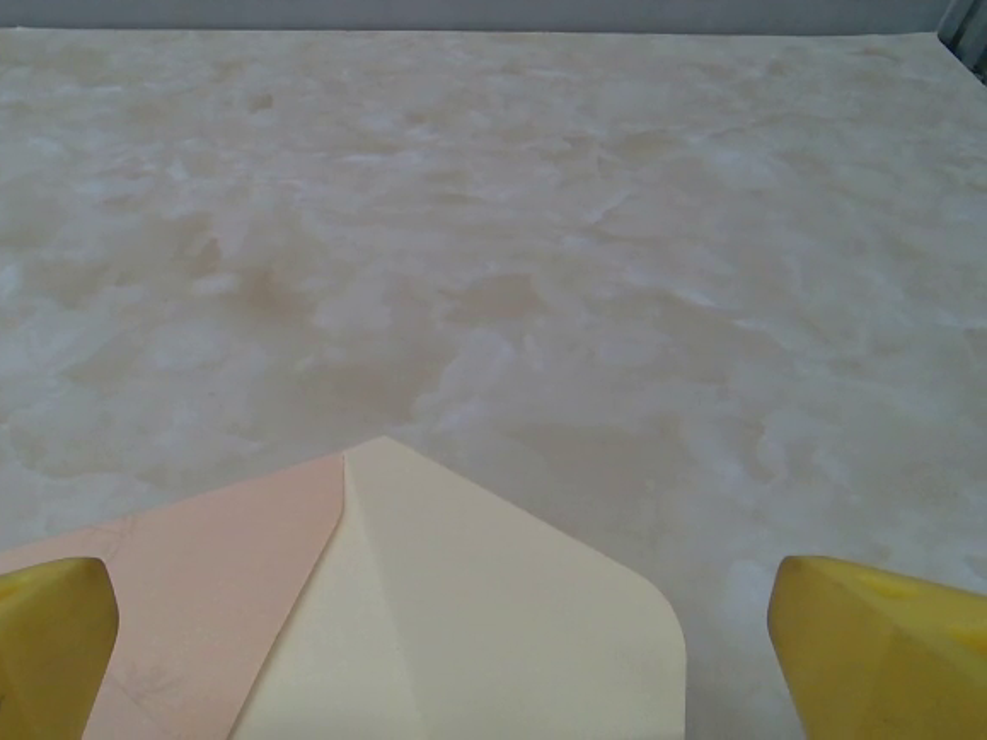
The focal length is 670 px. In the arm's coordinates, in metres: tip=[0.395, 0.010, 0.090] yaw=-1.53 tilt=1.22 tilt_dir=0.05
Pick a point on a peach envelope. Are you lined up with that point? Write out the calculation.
Peach envelope: at (432, 612)
Spot straight below the gripper: (453, 736)
Gap right in the image ~ -0.005 m
Gap up in the image ~ 0.027 m
Image right, in the arm's axes = (cos(yaw), sin(yaw)) = (cos(-1.53), sin(-1.53)) = (0.041, -0.999)
Image up, in the arm's axes = (-sin(yaw), cos(yaw)) = (0.999, 0.041)
Move = gap right * image right + gap up * image up = -0.005 * (0.041, -0.999) + 0.027 * (0.999, 0.041) = (0.027, 0.006) m
Target = tip + move = (0.395, 0.010) + (0.027, 0.006) = (0.422, 0.016) m
Length of the move = sqrt(0.027**2 + 0.006**2) = 0.028 m
Lined up (within 0.02 m)? 0.028 >= 0.02, so no
